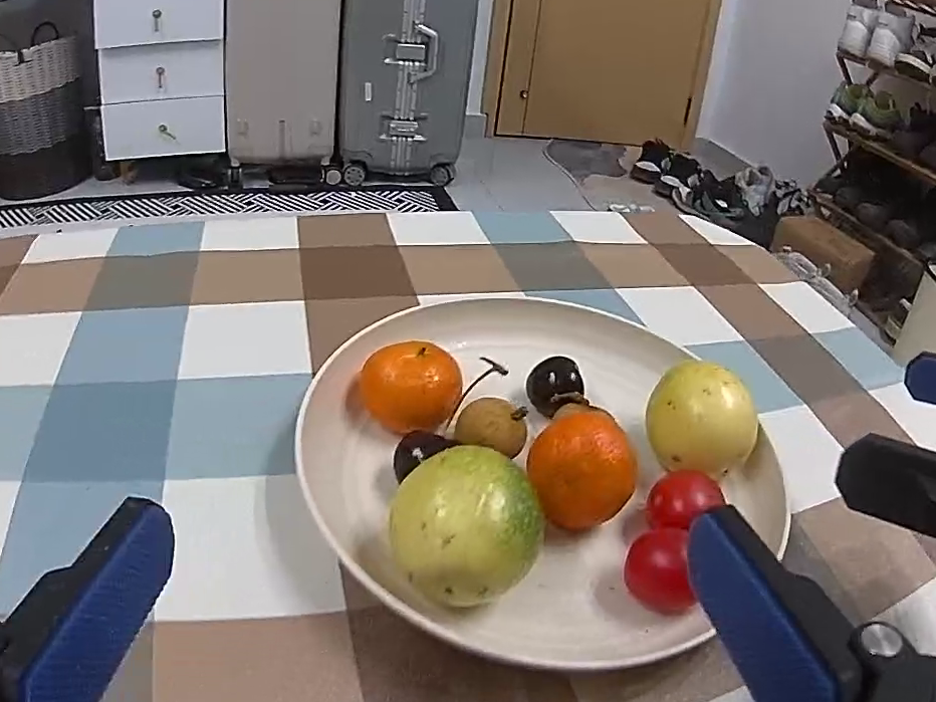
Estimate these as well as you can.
> I need the width of the green-yellow round fruit at (465, 518).
1) 2.1 inches
2) 1.0 inches
1
> quick check: the green-yellow round fruit at (465, 518) or the small brown fruit at (487, 423) closer to cam?
1) the small brown fruit
2) the green-yellow round fruit
2
> How far apart are the small brown fruit at (487, 423) and the cream plate at (571, 614) in real space, point to point?
1) 3.6 inches
2) 7.5 inches
1
